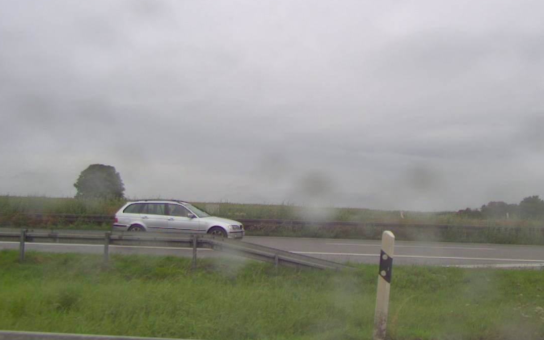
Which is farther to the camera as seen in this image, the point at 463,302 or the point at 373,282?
the point at 373,282

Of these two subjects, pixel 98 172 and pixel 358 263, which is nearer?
pixel 358 263

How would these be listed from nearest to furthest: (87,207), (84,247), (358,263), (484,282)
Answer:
1. (484,282)
2. (358,263)
3. (84,247)
4. (87,207)

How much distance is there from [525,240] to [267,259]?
15566mm

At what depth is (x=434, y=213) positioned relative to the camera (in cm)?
2437

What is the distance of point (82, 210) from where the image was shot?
1680cm

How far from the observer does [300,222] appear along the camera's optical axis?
23077 mm

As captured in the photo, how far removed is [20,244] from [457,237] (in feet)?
57.3

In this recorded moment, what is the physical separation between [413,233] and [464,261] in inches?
407

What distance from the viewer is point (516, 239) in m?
21.7

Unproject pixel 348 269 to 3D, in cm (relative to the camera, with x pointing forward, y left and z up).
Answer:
(1028, -160, -201)

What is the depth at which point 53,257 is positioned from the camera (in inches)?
433

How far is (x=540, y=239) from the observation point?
70.9 ft

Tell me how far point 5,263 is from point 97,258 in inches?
76.5

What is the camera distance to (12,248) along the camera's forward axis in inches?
471

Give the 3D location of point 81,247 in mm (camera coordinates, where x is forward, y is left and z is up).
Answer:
(11869, 4555, -1786)

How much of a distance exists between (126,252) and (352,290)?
5398 mm

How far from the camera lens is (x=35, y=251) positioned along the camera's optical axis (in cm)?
1155

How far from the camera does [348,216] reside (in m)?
24.1

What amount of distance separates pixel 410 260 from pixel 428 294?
229cm

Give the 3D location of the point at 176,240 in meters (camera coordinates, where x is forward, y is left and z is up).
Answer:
(10.95, 2.11, -1.51)

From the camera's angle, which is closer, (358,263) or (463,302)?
(463,302)

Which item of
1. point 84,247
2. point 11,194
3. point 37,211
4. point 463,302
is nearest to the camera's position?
point 463,302
